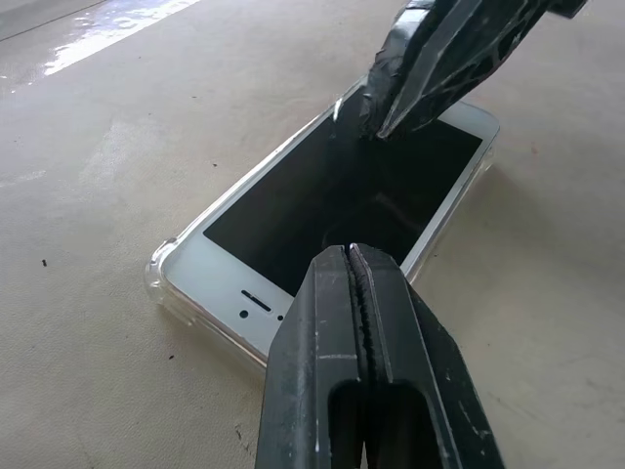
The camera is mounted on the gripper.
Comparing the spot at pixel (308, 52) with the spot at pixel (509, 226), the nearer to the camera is the spot at pixel (509, 226).
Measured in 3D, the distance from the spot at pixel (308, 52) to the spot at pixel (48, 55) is 11.9 centimeters.
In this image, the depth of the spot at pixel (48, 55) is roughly 17.2 centimeters.
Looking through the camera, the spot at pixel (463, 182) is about 13.6 centimeters away.
